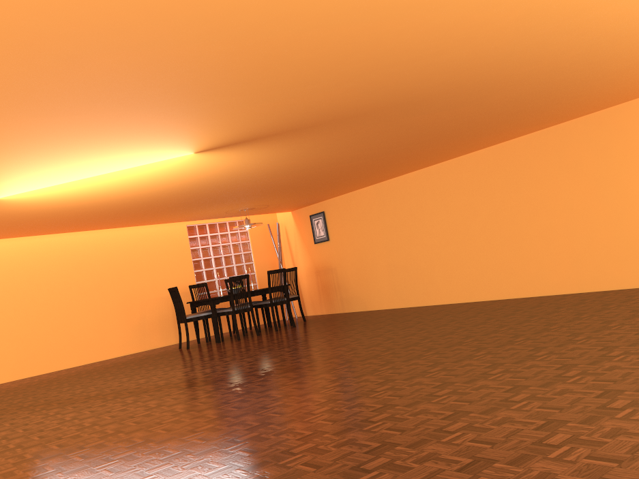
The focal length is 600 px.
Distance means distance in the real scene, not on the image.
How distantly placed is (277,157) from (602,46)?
264 centimetres

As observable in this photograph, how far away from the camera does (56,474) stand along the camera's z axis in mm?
2598

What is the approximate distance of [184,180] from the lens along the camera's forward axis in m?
5.59

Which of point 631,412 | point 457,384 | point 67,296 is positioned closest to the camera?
point 631,412

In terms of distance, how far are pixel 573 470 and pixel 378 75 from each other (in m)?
2.42

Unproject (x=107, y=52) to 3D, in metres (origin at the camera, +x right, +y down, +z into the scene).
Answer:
(-0.88, -0.78, 2.50)

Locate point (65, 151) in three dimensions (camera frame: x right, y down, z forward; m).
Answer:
(-1.63, -0.57, 3.89)

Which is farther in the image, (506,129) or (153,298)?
(153,298)

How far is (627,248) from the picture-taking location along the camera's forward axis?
5.73 metres

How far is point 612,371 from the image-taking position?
8.93 feet

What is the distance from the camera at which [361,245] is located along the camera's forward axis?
860 cm

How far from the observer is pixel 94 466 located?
103 inches

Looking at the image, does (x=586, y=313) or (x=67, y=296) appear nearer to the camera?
(x=586, y=313)

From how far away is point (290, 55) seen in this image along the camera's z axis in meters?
2.91

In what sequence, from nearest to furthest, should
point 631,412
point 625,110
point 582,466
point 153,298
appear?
point 582,466
point 631,412
point 625,110
point 153,298

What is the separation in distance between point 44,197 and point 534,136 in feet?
15.8

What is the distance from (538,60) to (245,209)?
17.6 feet

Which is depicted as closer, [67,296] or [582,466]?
[582,466]

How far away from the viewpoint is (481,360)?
3.50m

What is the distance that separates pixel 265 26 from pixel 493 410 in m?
1.83

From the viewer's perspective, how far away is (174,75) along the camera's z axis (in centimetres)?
291

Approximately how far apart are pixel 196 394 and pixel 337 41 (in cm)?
246

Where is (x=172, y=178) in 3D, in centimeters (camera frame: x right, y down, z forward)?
(-130, -55, 537)
